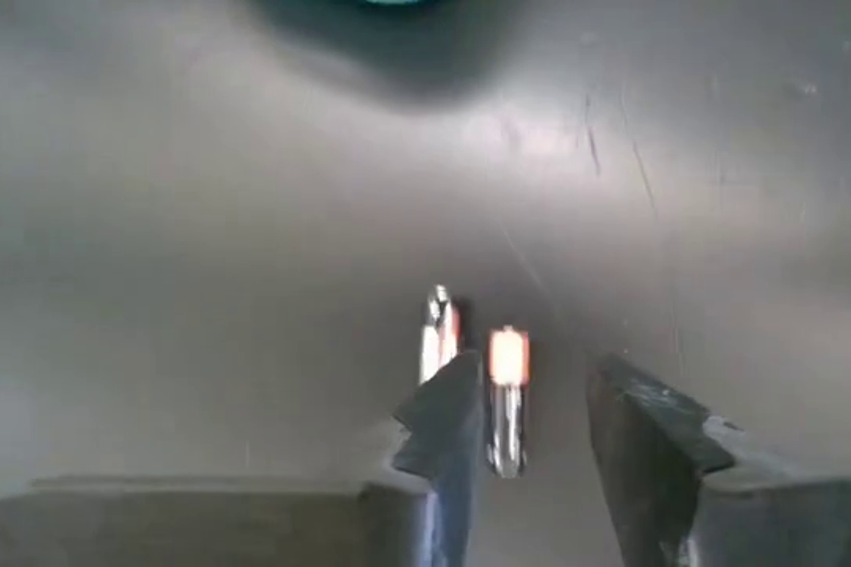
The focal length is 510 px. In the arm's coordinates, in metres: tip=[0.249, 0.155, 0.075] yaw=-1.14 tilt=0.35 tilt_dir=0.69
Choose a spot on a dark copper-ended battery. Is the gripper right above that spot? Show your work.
Dark copper-ended battery: pixel (509, 394)
Going straight down, the gripper lands at: (527, 332)
Gap right in the image ~ -0.007 m
Gap up in the image ~ -0.022 m
Image right, in the arm's axes = (cos(yaw), sin(yaw)) = (cos(-1.14), sin(-1.14)) = (0.418, -0.909)
Image up, in the arm's axes = (-sin(yaw), cos(yaw)) = (0.909, 0.418)
Move = gap right * image right + gap up * image up = -0.007 * (0.418, -0.909) + (-0.022) * (0.909, 0.418) = (-0.023, -0.003) m
New position = tip + move = (0.249, 0.155) + (-0.023, -0.003) = (0.226, 0.152) m
Distance to move = sqrt((-0.023)**2 + (-0.003)**2) = 0.023 m
Lined up (within 0.02 m)? 0.023 >= 0.02, so no
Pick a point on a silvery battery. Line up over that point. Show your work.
Silvery battery: pixel (438, 334)
Going straight down, the gripper lands at: (527, 332)
Gap right in the image ~ -0.032 m
Gap up in the image ~ -0.001 m
Image right, in the arm's axes = (cos(yaw), sin(yaw)) = (cos(-1.14), sin(-1.14)) = (0.418, -0.909)
Image up, in the arm's axes = (-sin(yaw), cos(yaw)) = (0.909, 0.418)
Move = gap right * image right + gap up * image up = -0.032 * (0.418, -0.909) + (-0.001) * (0.909, 0.418) = (-0.014, 0.029) m
New position = tip + move = (0.249, 0.155) + (-0.014, 0.029) = (0.235, 0.184) m
Distance to move = sqrt((-0.014)**2 + 0.029**2) = 0.032 m
Lined up already (within 0.02 m)? 0.032 >= 0.02, so no
